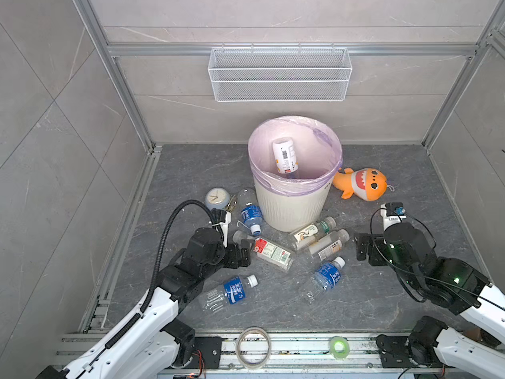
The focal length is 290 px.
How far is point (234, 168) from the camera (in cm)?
115.4
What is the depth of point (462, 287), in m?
0.490
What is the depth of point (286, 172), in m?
0.925
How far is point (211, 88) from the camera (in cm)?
91.6
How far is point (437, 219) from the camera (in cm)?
101.1
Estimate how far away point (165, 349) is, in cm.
60.5
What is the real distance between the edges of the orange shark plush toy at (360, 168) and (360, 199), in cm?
11.2
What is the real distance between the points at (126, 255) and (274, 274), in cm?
47.7
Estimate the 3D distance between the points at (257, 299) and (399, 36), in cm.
90.8
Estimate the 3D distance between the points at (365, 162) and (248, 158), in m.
0.585
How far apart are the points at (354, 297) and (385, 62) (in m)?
0.761
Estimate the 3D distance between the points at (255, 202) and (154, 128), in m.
0.574
